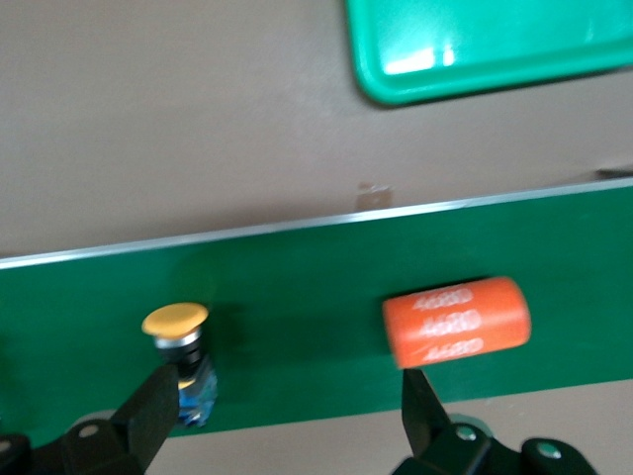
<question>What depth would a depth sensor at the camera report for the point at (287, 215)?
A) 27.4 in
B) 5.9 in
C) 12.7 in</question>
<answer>C)</answer>
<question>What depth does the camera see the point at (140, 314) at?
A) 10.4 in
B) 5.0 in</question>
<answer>A)</answer>
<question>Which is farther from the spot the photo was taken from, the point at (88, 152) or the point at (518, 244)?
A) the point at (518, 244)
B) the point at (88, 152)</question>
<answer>B)</answer>
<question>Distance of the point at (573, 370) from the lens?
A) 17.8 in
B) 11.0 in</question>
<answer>B)</answer>
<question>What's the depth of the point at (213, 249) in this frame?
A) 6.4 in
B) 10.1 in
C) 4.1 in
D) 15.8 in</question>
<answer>B)</answer>
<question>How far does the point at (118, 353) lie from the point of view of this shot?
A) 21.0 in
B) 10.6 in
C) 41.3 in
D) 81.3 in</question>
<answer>B)</answer>
